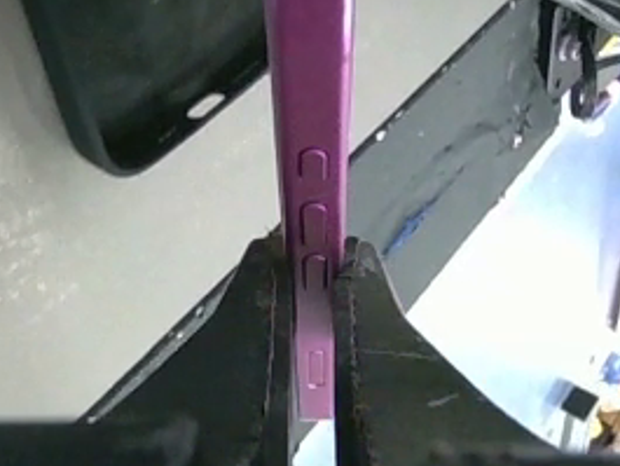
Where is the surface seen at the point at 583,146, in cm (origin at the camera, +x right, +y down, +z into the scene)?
(17.1, -5.5, 56.8)

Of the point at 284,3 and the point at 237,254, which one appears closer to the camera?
the point at 284,3

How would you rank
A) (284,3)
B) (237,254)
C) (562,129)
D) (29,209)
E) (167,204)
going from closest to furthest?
(284,3) → (29,209) → (167,204) → (237,254) → (562,129)

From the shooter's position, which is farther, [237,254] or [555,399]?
[555,399]

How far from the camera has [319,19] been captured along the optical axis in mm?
85

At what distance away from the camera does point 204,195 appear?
0.270 meters

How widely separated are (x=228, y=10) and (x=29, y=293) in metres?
0.087

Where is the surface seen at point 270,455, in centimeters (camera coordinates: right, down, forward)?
(-0.3, 1.6, 7.0)

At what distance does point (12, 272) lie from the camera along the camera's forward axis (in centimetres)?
22.0

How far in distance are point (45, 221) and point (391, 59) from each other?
0.155m

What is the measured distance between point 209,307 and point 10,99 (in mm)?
118

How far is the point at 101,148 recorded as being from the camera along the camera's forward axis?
0.689 ft

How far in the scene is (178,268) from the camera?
27.6 centimetres

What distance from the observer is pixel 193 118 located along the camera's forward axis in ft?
0.772

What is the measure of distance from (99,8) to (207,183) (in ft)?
0.281

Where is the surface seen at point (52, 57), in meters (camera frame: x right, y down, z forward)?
(-0.055, -0.038, 0.193)

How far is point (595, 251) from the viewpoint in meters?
0.715

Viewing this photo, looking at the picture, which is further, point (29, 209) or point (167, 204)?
point (167, 204)

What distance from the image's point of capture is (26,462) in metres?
0.035

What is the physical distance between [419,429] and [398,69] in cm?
27.0

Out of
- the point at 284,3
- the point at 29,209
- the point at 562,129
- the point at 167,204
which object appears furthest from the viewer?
the point at 562,129

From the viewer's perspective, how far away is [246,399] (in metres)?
0.086

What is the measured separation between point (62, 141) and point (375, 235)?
0.180 m
